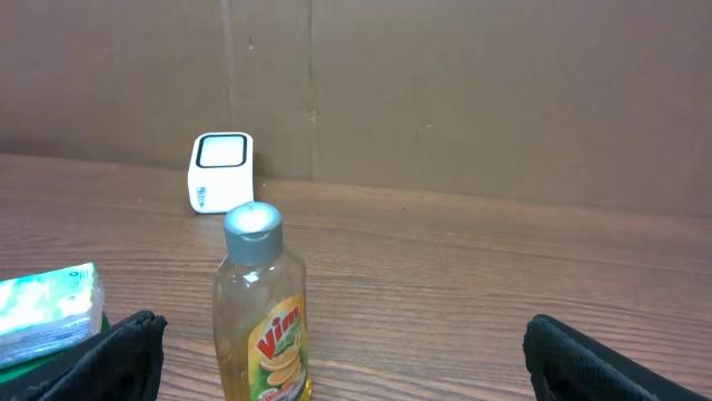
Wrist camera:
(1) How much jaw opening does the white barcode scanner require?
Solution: Maybe 88 mm.
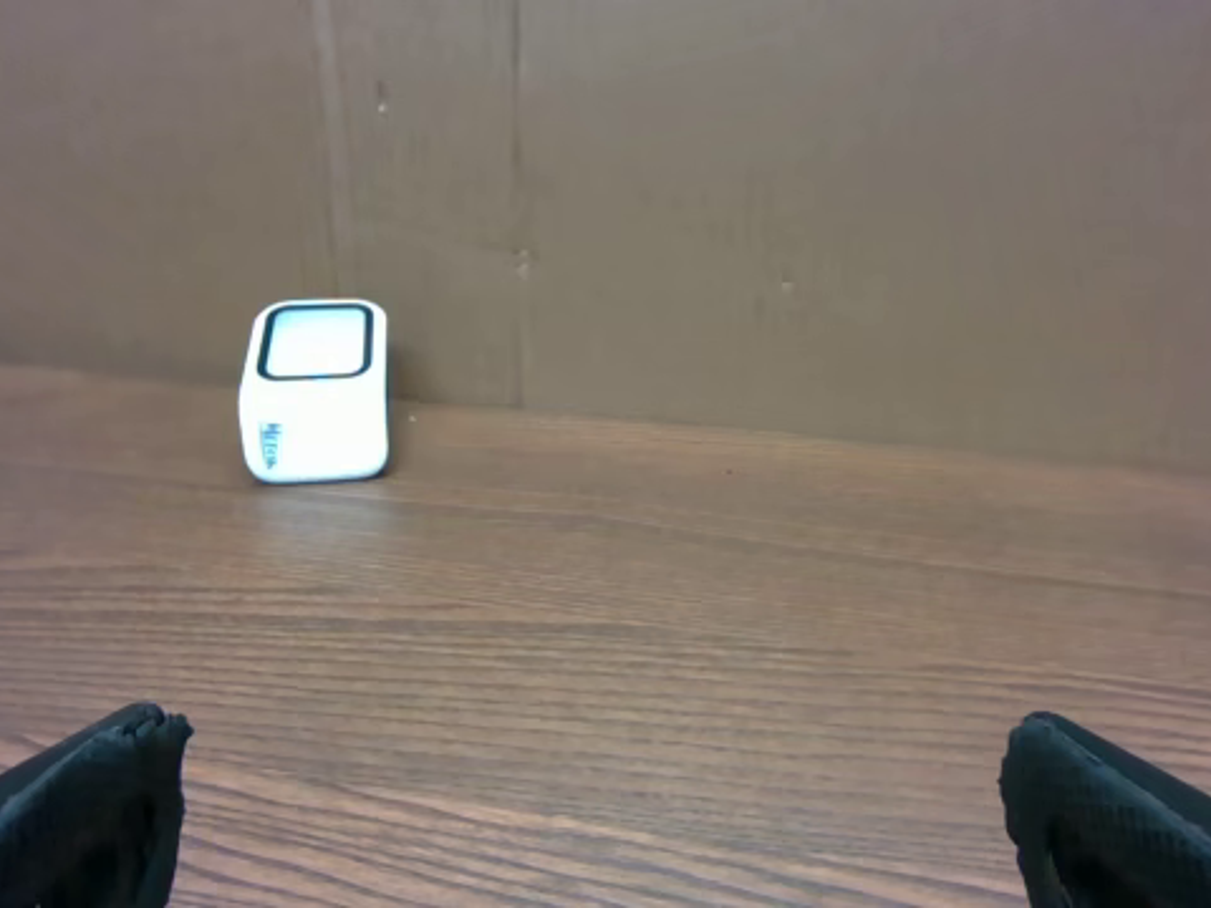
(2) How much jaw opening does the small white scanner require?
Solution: Maybe 88 mm.
